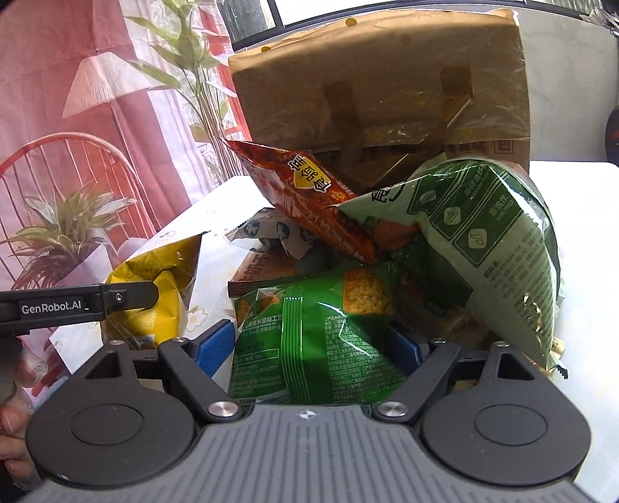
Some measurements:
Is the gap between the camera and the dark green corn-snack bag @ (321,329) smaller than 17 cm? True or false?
true

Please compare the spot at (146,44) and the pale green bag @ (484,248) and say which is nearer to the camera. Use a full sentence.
The nearer to the camera, of the spot at (146,44) and the pale green bag @ (484,248), is the pale green bag @ (484,248).

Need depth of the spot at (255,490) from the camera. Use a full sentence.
The image puts the spot at (255,490) at a depth of 3.5 cm.

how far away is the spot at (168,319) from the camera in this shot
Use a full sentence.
The camera is separated from the spot at (168,319) by 19.3 cm.

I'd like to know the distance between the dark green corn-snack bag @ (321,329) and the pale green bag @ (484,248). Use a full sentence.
A straight line from the dark green corn-snack bag @ (321,329) to the pale green bag @ (484,248) would be 8.9 cm long.

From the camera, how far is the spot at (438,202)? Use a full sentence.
Seen from the camera, the spot at (438,202) lies at a depth of 14.1 cm.

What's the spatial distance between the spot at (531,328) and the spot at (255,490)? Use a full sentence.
The distance from the spot at (531,328) to the spot at (255,490) is 13.2 cm.

